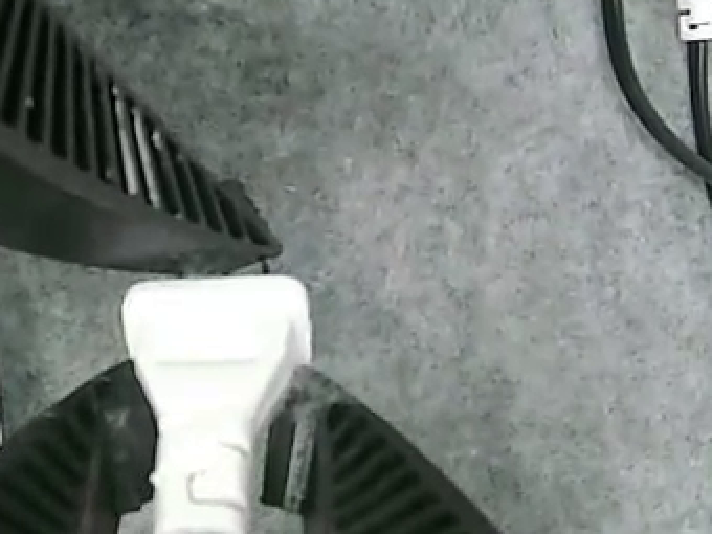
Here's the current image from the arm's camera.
**Camera distance of the spot at pixel (522, 82)?**
0.243 m

**Can you estimate how far the spot at pixel (15, 164) is from the held plug located at (212, 361)?**
0.039 m

**From where this photo was taken, how far away is the held plug located at (212, 361)?**
0.123 m

**How far is the spot at pixel (55, 197) from where the picture was taken?**
0.103 m

**How far away from the viewer does the spot at pixel (212, 128) sit?**
0.214 m

**If you stretched a string from the spot at pixel (212, 128) straight to the spot at pixel (55, 197), how long would it be?**
0.114 m

